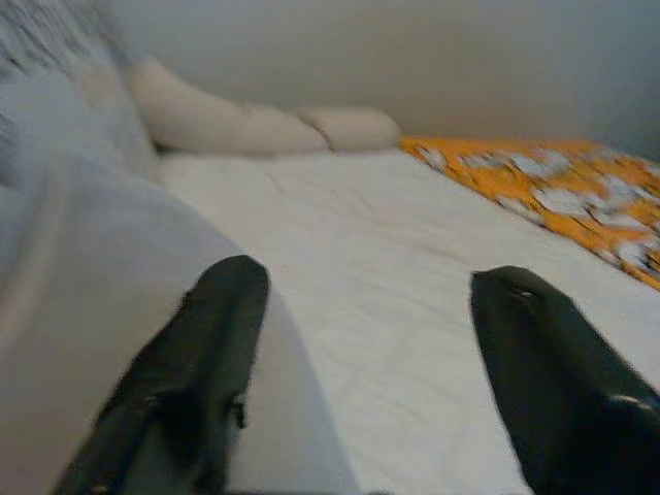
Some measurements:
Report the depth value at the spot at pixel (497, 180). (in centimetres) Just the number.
103.5

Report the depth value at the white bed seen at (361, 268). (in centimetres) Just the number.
64.3

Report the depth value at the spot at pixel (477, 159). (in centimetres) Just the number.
119.1

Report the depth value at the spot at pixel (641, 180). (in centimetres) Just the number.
111.6

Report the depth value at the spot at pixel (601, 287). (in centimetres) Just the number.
65.2

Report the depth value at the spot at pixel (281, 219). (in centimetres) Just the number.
77.3

